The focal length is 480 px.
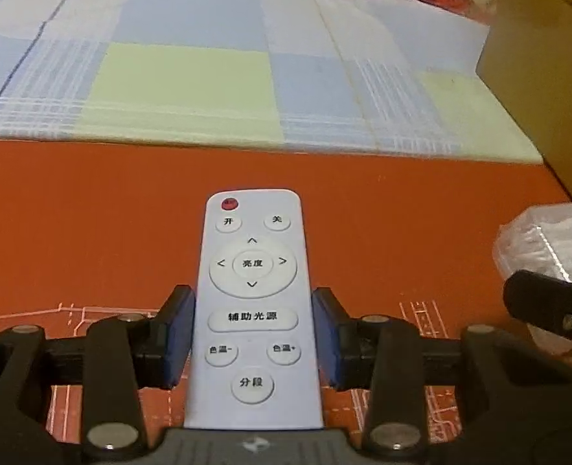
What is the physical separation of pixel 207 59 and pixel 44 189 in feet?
0.651

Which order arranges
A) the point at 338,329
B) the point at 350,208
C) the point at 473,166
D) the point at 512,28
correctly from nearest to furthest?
the point at 338,329, the point at 350,208, the point at 473,166, the point at 512,28

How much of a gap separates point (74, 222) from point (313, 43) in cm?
30.7

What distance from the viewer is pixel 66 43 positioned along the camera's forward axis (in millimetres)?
380

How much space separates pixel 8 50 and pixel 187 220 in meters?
0.256

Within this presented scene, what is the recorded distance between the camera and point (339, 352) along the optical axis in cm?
10.7

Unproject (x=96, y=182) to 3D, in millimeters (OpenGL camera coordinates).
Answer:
(-116, 29, -281)

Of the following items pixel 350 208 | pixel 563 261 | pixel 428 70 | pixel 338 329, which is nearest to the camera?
pixel 338 329

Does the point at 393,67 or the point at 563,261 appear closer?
the point at 563,261

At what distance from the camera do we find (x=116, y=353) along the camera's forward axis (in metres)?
0.087

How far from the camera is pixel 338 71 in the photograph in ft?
1.393

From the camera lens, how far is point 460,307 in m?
0.267

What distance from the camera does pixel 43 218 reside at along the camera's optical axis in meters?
0.253

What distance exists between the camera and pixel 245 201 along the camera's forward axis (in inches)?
7.62

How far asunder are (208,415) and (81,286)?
13.6cm

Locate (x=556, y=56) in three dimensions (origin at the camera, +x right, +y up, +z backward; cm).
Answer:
(23.9, 14.6, -35.5)

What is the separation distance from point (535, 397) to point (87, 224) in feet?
0.805

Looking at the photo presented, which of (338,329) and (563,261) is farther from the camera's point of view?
(563,261)

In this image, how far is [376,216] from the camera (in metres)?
0.306

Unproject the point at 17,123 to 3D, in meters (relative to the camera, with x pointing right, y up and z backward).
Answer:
(-0.189, 0.074, -0.299)

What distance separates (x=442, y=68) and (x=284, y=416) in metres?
0.447

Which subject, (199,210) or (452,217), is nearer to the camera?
(199,210)

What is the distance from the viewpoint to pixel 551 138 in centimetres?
37.8
